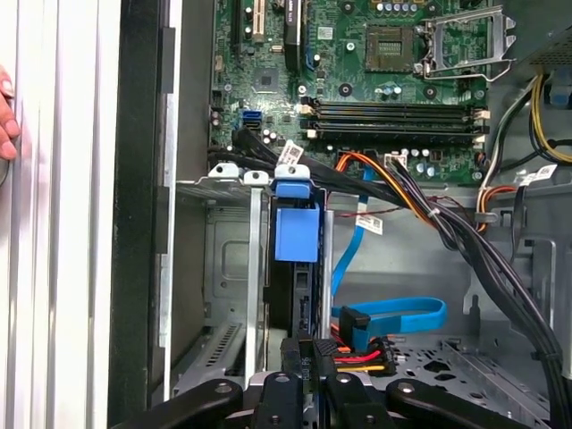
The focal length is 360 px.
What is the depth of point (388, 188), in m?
0.273
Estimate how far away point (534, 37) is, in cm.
26.5
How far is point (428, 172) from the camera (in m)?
0.309
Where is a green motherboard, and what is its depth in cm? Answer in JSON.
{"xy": [362, 49], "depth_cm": 31.9}
